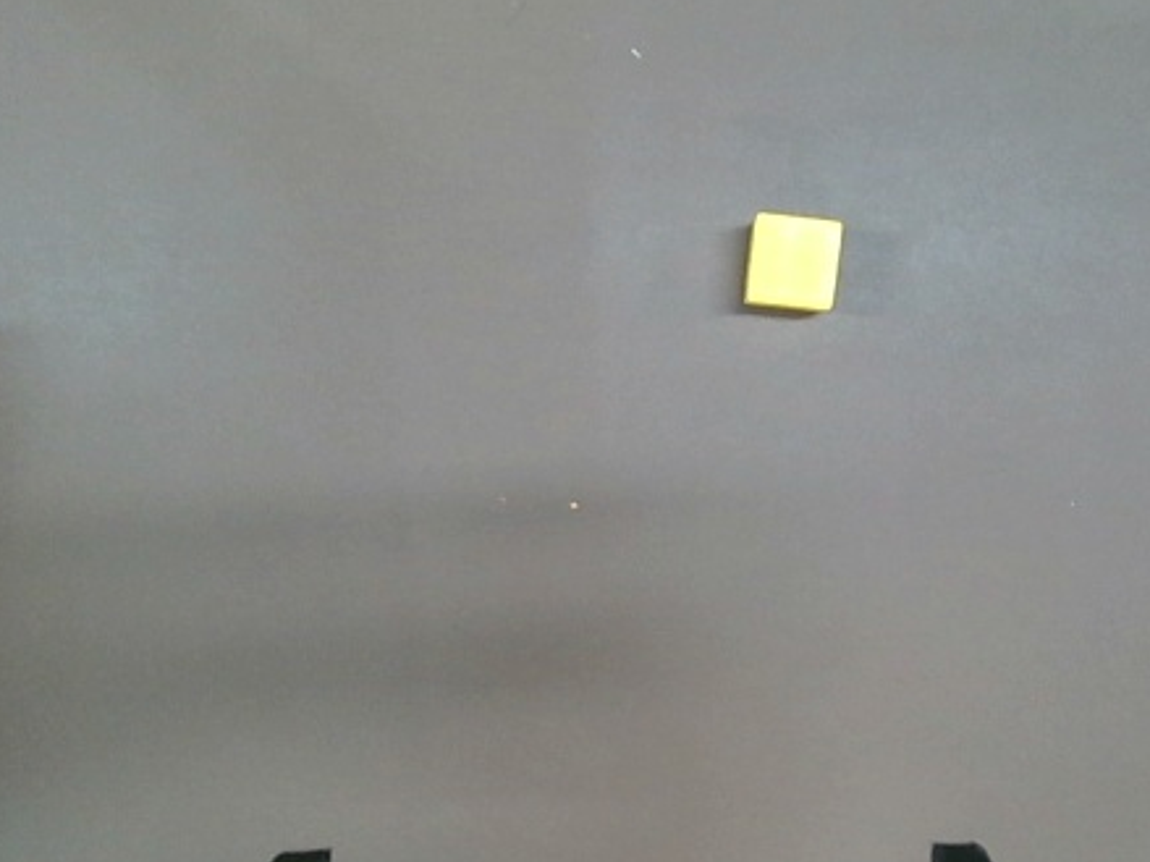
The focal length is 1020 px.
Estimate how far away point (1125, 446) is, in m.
0.631
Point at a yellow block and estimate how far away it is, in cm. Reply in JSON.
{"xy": [795, 250], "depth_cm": 57.7}
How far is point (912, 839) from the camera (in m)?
0.674
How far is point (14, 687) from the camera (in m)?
0.667
